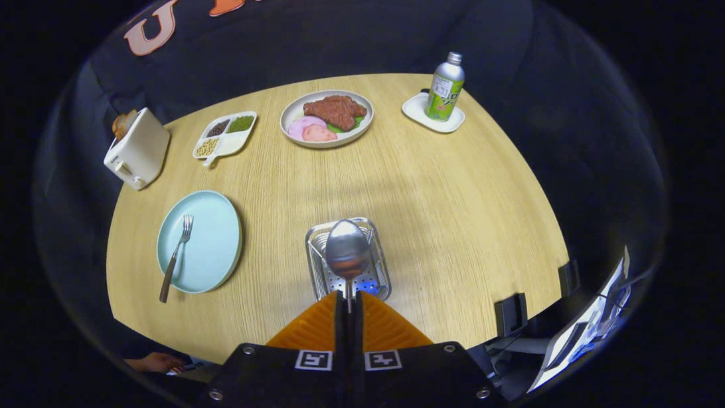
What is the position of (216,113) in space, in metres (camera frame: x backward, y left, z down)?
(-0.521, 0.461, -0.336)

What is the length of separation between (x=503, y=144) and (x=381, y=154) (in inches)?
12.38

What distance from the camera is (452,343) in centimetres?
6.8

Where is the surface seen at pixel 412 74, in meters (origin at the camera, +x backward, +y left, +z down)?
(-0.584, -0.172, -0.486)

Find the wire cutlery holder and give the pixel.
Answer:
[317,270]

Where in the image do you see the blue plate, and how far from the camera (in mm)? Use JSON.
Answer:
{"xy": [219, 236], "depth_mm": 313}

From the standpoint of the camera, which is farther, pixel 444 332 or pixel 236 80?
pixel 236 80

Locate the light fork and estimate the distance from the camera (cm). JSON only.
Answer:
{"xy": [175, 257], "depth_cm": 26.9}

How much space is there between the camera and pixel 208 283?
0.882 feet

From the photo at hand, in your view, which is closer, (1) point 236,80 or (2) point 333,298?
(2) point 333,298

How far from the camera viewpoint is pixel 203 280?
27.2cm

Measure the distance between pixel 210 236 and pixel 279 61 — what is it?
635 millimetres

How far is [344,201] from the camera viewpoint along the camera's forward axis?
35.4 centimetres

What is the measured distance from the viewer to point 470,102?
51.8 cm

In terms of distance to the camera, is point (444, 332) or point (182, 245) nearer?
point (444, 332)

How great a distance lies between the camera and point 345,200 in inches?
13.92

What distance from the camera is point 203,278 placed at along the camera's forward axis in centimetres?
27.4

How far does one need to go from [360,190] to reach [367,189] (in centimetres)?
1.2

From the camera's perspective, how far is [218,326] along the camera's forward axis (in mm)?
242
